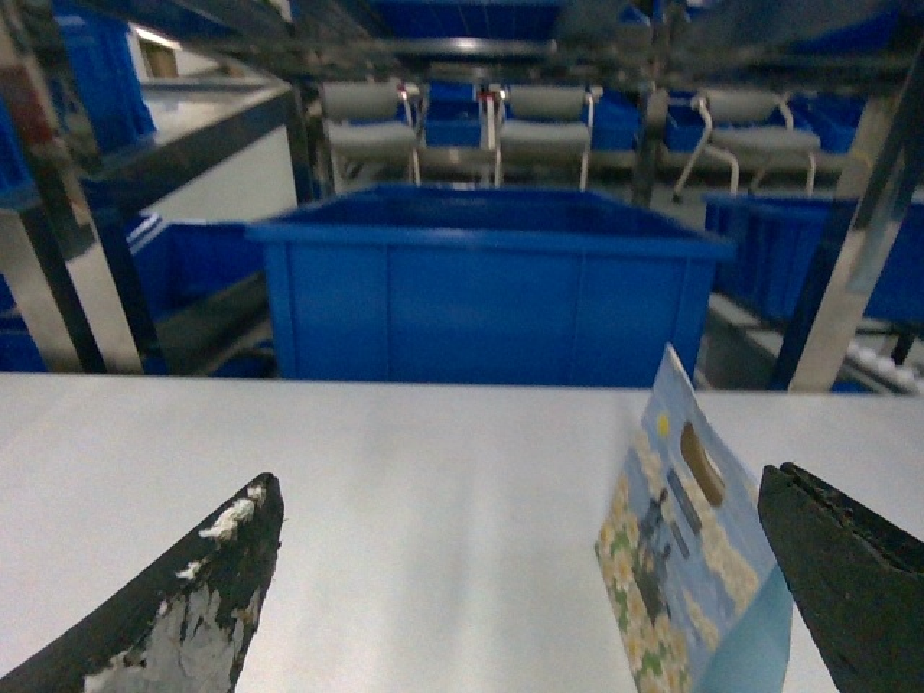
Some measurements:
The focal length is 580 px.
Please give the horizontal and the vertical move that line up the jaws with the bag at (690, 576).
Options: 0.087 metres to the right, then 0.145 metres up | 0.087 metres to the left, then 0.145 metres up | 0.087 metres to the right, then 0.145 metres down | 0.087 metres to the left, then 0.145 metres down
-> 0.087 metres to the right, then 0.145 metres down
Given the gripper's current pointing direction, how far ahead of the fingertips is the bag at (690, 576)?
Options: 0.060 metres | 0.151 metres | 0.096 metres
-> 0.096 metres
